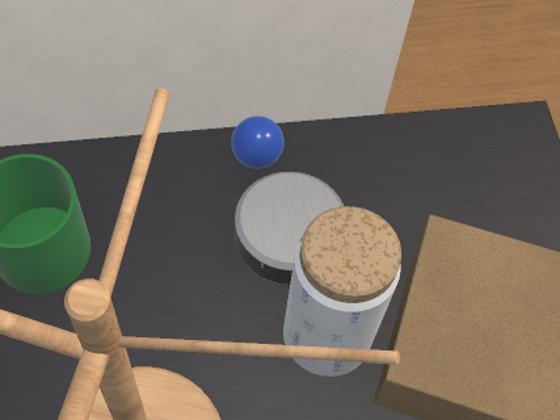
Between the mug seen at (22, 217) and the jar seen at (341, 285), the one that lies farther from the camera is the mug.
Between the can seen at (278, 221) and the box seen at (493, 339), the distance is 17cm.
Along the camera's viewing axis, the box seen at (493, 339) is 59cm out.
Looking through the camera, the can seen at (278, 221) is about 65cm away.
